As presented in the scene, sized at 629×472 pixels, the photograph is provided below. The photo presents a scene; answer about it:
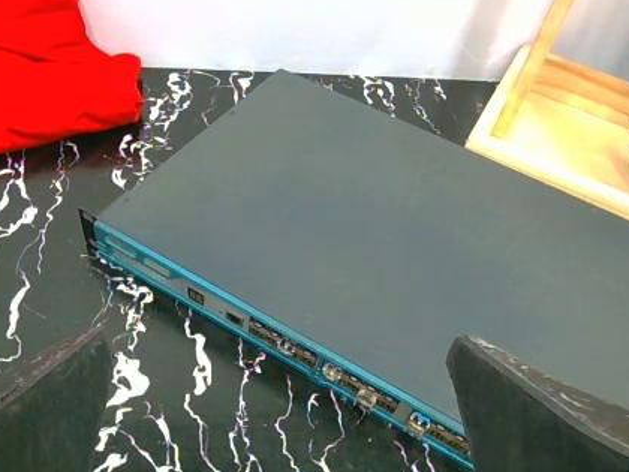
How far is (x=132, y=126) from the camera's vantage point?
0.61 metres

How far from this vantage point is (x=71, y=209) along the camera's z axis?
0.52 metres

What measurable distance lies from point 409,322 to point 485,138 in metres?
0.25

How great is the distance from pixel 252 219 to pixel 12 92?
0.28 metres

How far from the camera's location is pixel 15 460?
0.298ft

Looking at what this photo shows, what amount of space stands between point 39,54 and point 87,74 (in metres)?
0.05

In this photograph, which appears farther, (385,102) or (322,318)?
(385,102)

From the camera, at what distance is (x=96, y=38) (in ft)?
2.13

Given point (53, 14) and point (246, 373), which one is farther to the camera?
point (53, 14)

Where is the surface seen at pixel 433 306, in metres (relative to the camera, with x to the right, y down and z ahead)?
(0.091, 0.054, 0.447)

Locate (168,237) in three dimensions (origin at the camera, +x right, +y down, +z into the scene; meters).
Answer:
(-0.114, 0.001, 0.454)

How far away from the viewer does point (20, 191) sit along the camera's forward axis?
1.720ft

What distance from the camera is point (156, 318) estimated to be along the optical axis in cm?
45.3

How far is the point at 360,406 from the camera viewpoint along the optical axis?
0.42 meters

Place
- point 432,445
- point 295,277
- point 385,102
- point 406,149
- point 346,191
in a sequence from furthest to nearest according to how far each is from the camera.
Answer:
1. point 385,102
2. point 406,149
3. point 346,191
4. point 295,277
5. point 432,445

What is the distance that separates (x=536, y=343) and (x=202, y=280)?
0.25 m

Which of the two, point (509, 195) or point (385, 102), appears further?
point (385, 102)

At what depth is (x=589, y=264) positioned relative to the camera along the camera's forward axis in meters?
0.50

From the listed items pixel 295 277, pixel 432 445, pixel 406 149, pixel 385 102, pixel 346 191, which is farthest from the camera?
pixel 385 102

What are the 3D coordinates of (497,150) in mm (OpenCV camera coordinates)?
(179, -83, 584)

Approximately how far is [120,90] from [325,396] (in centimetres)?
37.9

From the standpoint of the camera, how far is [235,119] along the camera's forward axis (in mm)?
570

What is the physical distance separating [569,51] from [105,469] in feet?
2.30
